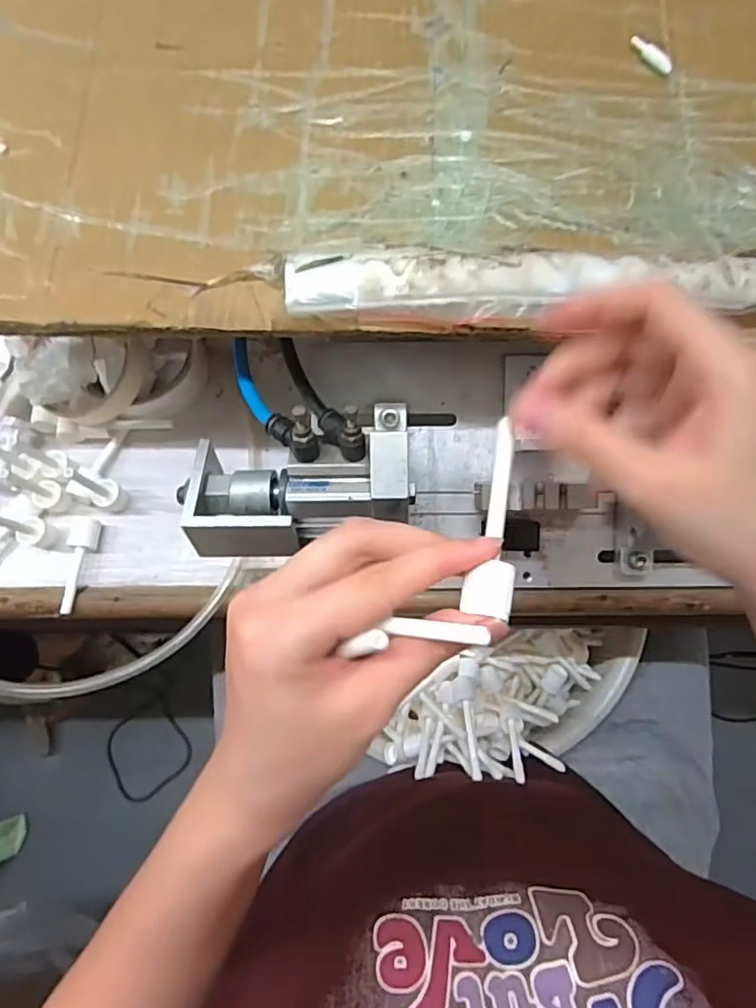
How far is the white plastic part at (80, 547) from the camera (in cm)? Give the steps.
Opposite edges: (87, 516), (68, 616)
Actual size ≈ 6.8 cm
Size in pixels = √((87 − 68)² + (616 − 516)²) = 102 px
Focal length ≈ 580 px
Depth = focal length × actual size ÷ size in pixels = 580 × 6.8 ÷ 102 = 38.7 cm
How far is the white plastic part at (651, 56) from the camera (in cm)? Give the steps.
Opposite edges: (631, 37), (671, 74)
Actual size ≈ 3.1 cm
Size in pixels = √((671 − 631)² + (74 − 37)²) = 54 px
Depth = focal length × actual size ÷ size in pixels = 580 × 3.1 ÷ 54 = 33.3 cm
